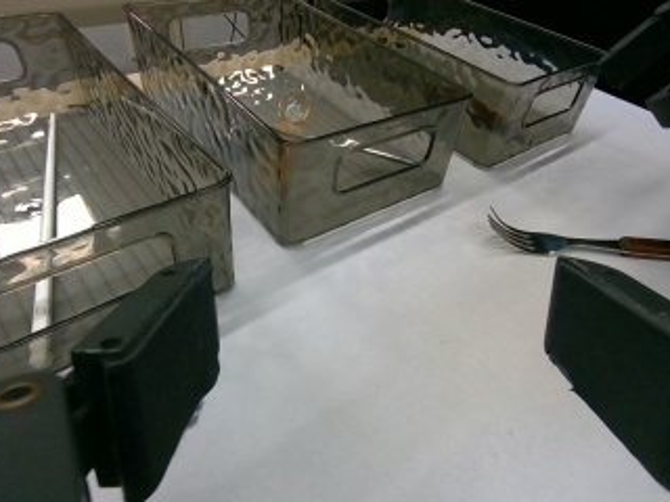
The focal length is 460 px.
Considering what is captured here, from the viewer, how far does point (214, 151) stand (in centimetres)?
33.0

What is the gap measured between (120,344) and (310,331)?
0.182 metres

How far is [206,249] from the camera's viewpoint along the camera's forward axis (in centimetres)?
23.1

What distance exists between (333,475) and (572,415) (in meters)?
0.124

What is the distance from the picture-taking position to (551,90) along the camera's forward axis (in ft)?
1.218

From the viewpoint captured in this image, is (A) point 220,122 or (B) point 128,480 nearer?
(B) point 128,480

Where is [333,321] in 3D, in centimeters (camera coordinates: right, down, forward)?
(0.0, 3.9, 25.4)

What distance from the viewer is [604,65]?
0.306 metres

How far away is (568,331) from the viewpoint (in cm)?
8.9

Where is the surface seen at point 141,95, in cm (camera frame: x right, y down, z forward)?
(-11.4, -9.2, 27.1)

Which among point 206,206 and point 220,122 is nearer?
point 206,206

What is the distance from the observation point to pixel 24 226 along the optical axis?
0.283 metres

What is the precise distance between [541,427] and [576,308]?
0.524 ft

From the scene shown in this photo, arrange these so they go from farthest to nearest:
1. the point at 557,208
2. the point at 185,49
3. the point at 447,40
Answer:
the point at 447,40 → the point at 185,49 → the point at 557,208

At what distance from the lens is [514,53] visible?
1.569 feet

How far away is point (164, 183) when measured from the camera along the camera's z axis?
29.9 centimetres

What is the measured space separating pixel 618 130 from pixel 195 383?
52.4 centimetres

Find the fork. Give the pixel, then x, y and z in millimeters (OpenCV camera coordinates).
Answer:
(627,247), at (205, -2, 311)
